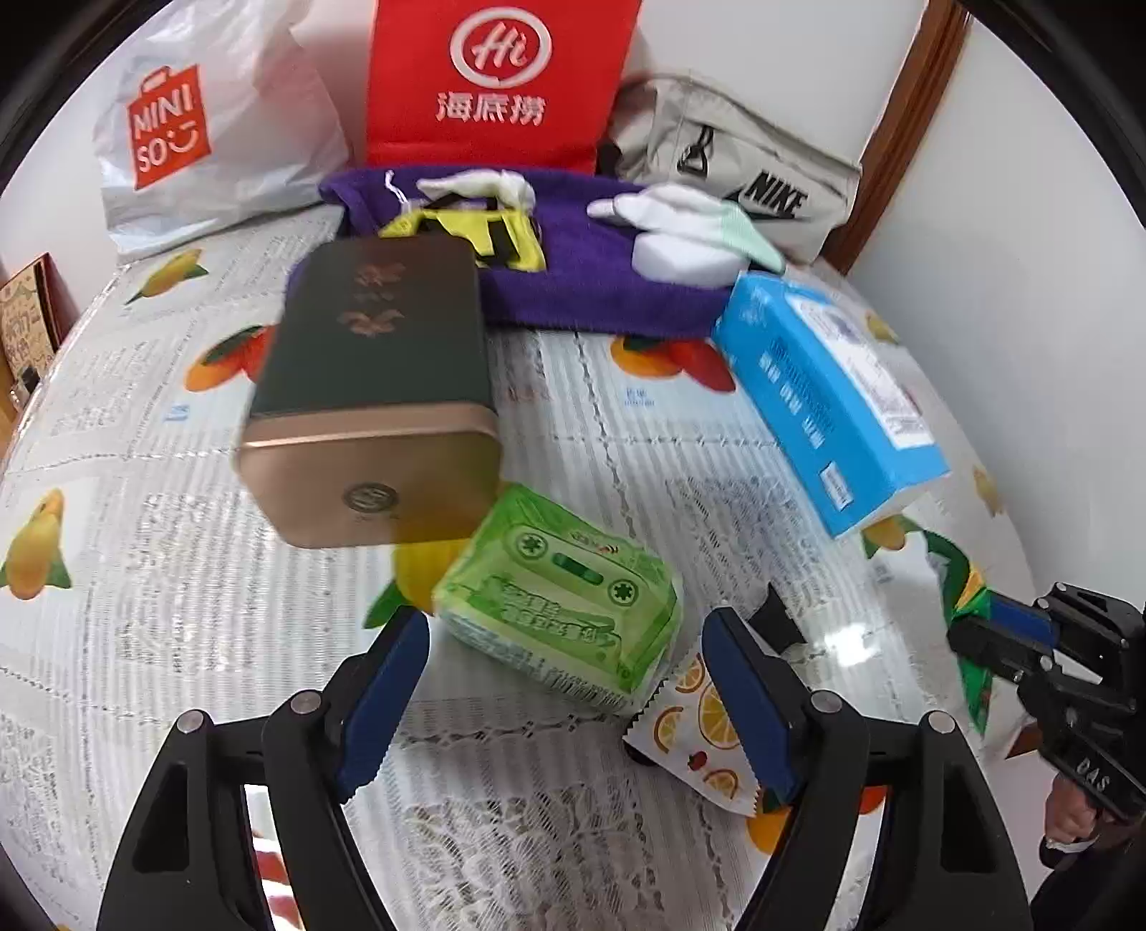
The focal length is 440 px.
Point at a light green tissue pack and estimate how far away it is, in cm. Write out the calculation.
Location: (566, 609)
Edge pixels: (463, 549), (670, 653)
Span in the image = sqrt((670 - 463)^2 + (653 - 549)^2) = 232 px
Actual span: about 7.4 cm
Distance = focal length * actual span / span in the image = 440 * 7.4 / 232 = 14.0 cm
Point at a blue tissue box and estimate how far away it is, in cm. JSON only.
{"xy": [824, 387], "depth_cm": 18.8}
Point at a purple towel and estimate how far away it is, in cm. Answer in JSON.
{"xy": [595, 301], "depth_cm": 22.3}
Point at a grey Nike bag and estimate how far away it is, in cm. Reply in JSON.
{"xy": [745, 172], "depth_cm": 34.7}
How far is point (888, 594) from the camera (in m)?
0.20
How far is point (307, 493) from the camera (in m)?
0.12
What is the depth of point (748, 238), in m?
0.27
